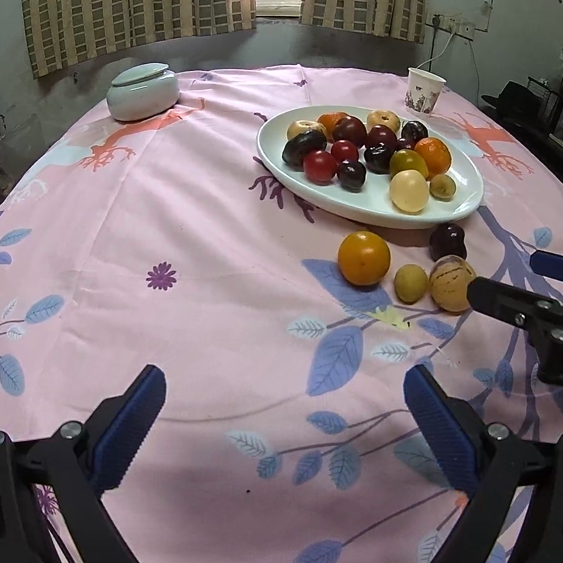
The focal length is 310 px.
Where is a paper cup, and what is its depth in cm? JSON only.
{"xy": [425, 91], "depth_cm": 41.7}
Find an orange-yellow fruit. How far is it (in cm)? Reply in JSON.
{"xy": [363, 257], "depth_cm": 20.3}
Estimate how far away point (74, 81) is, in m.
0.838
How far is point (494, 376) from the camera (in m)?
0.170
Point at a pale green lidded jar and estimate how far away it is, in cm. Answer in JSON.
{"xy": [142, 91], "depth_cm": 40.1}
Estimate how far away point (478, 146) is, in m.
0.385
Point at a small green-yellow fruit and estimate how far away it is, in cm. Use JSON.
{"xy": [410, 282], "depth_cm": 20.3}
